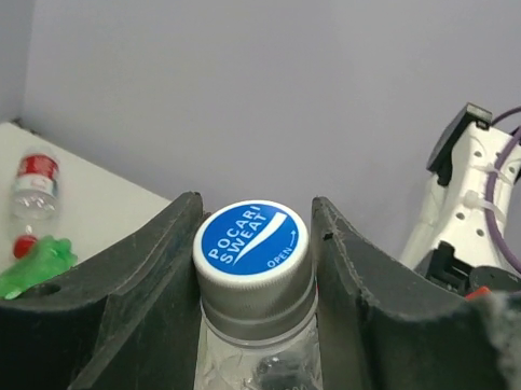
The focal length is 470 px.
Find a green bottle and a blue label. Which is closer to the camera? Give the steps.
Green bottle: at (49, 259), depth ≈ 59.4 cm
Blue label: at (248, 241), depth ≈ 11.4 cm
Comparison: 11.4 < 59.4
Closer to the camera: blue label
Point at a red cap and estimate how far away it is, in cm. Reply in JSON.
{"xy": [26, 241], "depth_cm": 63.2}
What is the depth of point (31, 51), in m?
0.925
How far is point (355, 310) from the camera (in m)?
0.065
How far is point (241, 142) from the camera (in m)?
0.874
